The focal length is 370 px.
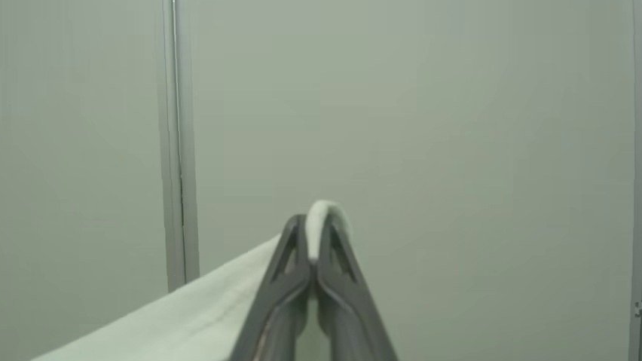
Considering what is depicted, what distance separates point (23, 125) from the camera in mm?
783

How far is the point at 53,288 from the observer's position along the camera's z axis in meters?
0.769

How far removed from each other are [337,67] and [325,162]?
203 mm

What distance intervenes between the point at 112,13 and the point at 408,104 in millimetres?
664

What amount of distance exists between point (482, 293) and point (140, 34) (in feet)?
3.051

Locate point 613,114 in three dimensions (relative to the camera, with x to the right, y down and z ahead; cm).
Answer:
(63.5, -14.3, 79.8)

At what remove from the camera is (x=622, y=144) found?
79.7 cm

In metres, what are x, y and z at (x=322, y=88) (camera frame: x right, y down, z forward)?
(0.002, -0.196, 0.802)

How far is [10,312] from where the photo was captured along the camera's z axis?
0.761 meters

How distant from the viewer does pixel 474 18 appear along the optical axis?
805 mm

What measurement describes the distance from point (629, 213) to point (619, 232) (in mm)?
46

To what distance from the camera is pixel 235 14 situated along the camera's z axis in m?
0.805

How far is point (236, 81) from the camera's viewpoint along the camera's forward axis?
801mm

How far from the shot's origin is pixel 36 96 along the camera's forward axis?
2.584 ft

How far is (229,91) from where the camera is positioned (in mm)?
800

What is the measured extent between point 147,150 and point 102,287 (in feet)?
1.029

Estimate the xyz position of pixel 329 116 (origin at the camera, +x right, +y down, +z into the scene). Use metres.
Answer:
(0.018, -0.137, 0.800)

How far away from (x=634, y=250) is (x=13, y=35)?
144.3 centimetres
